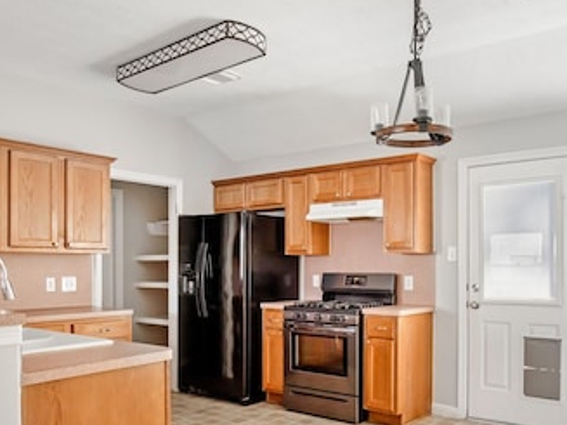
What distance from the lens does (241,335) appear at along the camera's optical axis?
16.9 ft

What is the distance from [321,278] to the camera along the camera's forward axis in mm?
5528

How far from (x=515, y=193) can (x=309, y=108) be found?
1.93 m

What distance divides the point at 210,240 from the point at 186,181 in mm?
815

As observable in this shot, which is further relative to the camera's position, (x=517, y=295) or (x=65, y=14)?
(x=517, y=295)

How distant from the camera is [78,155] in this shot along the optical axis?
456 centimetres

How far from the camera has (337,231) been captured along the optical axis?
5.47 m

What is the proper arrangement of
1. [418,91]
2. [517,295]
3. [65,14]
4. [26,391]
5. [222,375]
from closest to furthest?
[26,391], [418,91], [65,14], [517,295], [222,375]

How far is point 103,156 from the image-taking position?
15.7ft

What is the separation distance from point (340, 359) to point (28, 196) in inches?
109

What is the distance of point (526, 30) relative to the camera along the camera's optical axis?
3.56 metres

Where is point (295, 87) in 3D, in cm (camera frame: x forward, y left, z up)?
(480, -11, 105)

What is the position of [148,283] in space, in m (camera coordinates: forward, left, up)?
(6.26, 1.53, -0.82)

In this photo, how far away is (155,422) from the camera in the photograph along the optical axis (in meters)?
2.24

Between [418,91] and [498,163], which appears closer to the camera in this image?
[418,91]

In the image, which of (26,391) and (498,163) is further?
(498,163)

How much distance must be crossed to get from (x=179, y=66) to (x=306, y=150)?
1997mm

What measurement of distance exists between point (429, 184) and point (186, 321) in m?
2.70

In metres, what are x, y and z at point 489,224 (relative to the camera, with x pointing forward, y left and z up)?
(4.53, -1.70, -0.11)

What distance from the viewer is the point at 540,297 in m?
4.22

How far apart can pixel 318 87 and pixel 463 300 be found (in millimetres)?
2175

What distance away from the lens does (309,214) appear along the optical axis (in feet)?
17.2

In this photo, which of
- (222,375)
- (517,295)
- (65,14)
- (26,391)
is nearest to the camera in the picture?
(26,391)
